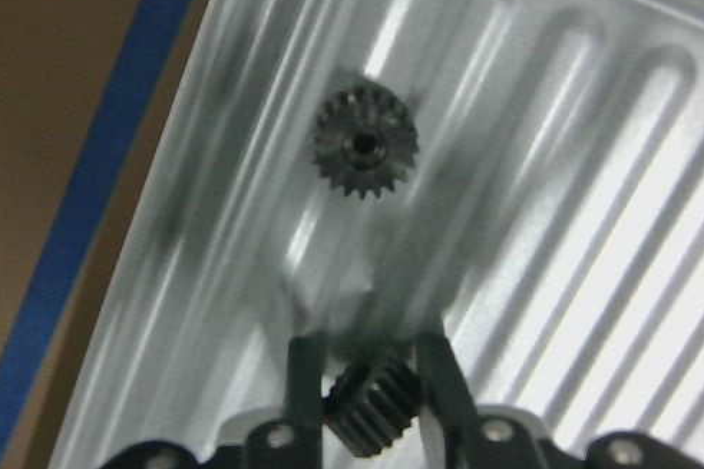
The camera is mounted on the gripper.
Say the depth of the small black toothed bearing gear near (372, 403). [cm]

approximately 14.2 centimeters

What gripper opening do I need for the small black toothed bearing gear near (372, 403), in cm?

approximately 2.1 centimeters

